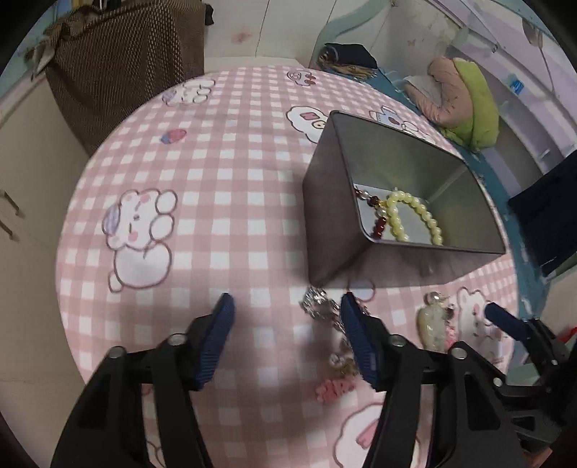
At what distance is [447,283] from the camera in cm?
16.8

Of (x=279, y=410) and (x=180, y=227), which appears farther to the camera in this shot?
(x=180, y=227)

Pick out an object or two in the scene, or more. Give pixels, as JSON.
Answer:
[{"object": "dark red bead strand", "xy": [380, 221]}, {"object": "yellow bead bracelet", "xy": [414, 216]}, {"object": "silver chain", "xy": [319, 305]}]

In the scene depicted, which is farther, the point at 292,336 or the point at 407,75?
the point at 407,75

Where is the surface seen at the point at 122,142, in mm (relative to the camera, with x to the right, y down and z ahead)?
(-170, -101, 162)

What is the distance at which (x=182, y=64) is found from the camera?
45.7 cm

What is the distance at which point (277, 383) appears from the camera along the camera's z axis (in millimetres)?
110

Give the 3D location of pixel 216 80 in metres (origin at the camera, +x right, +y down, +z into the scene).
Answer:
(-0.103, -0.226, 0.239)

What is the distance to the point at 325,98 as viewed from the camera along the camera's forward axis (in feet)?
0.864

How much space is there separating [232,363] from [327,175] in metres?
0.119

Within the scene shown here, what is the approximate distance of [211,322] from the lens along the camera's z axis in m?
0.085

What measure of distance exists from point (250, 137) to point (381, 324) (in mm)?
187

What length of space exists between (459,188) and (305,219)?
0.499 ft

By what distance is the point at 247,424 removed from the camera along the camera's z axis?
3.69 inches

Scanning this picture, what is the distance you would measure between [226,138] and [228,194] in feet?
0.224

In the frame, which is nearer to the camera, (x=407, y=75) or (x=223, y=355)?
(x=223, y=355)

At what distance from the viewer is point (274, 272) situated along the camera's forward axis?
0.140 meters

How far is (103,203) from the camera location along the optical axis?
131 millimetres
